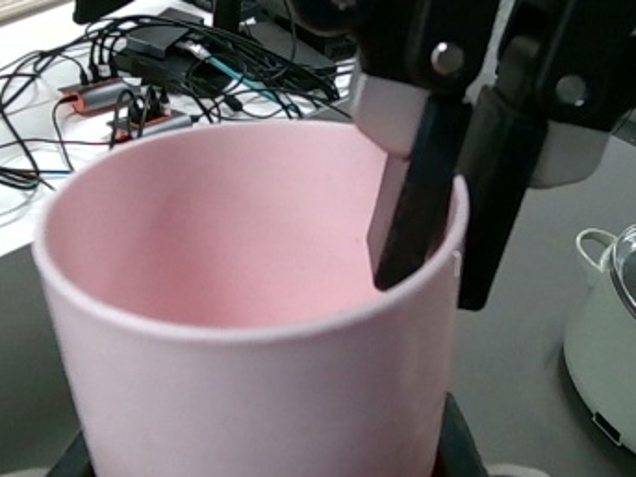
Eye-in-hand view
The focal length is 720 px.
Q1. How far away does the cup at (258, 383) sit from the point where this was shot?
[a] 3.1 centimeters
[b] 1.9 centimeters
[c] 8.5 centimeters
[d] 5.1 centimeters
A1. c

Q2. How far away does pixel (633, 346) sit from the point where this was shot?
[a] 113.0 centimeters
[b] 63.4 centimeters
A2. b

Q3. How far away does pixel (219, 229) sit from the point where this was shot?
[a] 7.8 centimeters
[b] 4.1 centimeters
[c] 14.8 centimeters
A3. c

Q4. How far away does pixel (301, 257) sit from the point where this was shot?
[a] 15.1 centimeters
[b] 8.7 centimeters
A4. a

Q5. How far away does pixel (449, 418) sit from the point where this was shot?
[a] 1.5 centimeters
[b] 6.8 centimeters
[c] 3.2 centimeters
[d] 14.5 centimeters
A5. d

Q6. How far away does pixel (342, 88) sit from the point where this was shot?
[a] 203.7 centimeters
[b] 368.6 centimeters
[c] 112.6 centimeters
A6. c

